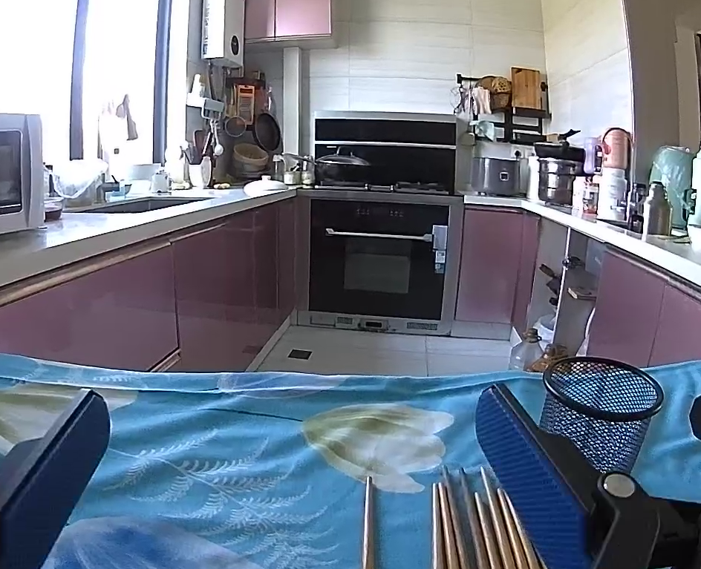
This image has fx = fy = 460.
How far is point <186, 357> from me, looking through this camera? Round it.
128 centimeters.
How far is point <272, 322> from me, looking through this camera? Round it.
227 centimeters.
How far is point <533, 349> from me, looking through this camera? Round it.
172 centimeters.
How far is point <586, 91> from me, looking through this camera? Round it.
201 centimeters.
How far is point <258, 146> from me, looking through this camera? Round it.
279 centimeters.
